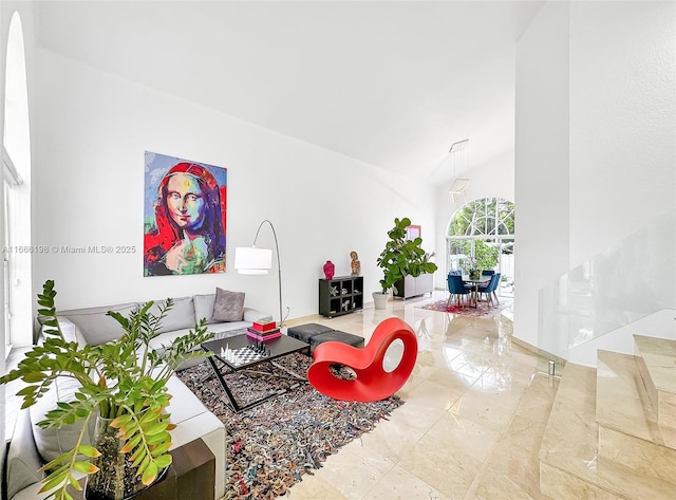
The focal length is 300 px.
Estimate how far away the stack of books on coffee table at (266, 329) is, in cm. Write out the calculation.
Opposite edges: (246, 335), (280, 328)
Actual size ≈ 36.9 cm
Size in the image = √((280 - 246)² + (335 - 328)²) = 35 px
Depth = focal length · actual size / size in the image = 300 · 36.9 / 35 = 316.3 cm
